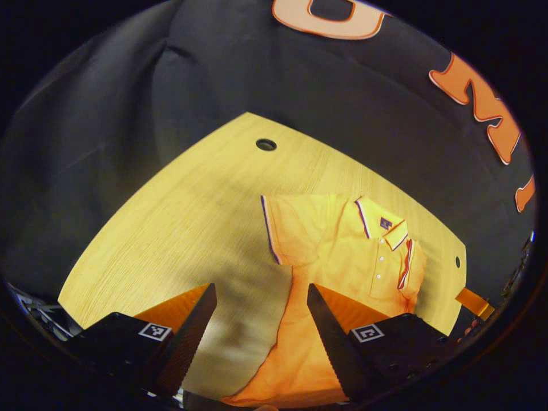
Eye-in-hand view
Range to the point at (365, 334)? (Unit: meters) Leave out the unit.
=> 0.062
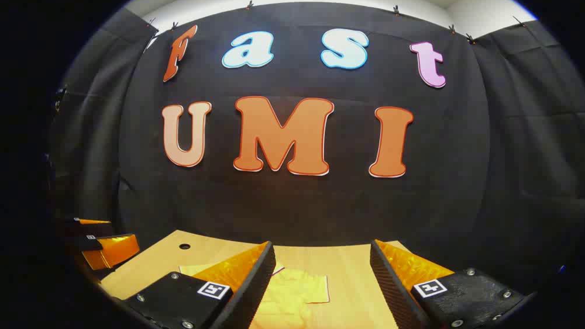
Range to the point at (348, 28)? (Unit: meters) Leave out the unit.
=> 0.540
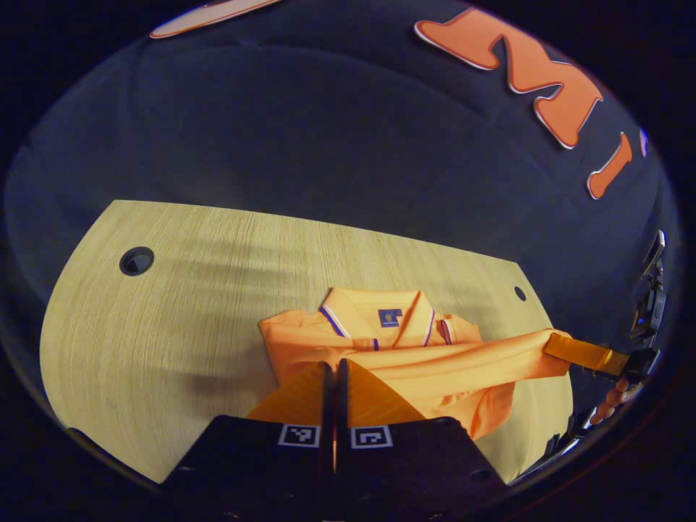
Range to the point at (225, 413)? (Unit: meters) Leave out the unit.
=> 0.160
